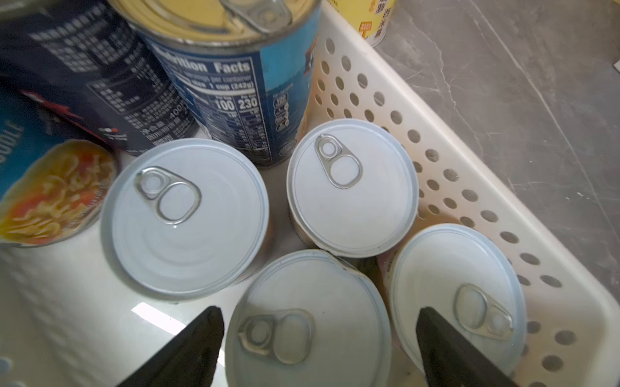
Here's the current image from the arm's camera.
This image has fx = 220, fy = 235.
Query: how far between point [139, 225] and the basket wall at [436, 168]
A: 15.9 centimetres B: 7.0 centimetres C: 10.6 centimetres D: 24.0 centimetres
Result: A
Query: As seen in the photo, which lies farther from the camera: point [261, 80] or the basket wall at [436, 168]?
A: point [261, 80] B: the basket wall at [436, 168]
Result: B
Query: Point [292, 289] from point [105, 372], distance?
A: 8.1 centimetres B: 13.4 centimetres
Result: B
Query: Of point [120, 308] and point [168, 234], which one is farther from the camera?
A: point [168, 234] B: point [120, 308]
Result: B
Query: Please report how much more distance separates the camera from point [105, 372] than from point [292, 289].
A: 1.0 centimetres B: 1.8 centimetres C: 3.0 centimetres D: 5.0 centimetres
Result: C
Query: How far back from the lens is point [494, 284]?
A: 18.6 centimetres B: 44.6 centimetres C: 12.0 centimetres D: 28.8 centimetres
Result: C
